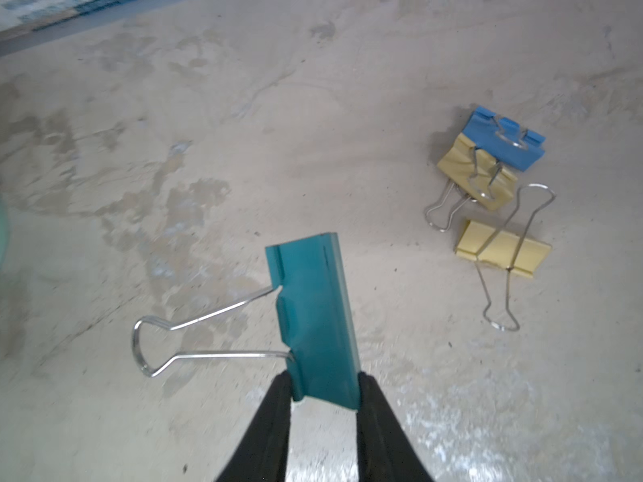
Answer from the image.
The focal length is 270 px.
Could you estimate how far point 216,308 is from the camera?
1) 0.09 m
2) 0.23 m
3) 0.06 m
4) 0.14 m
2)
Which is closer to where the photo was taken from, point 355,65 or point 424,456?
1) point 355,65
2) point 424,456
2)
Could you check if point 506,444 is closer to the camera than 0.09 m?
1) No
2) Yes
1)
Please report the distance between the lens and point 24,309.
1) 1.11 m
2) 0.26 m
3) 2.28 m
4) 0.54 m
2)
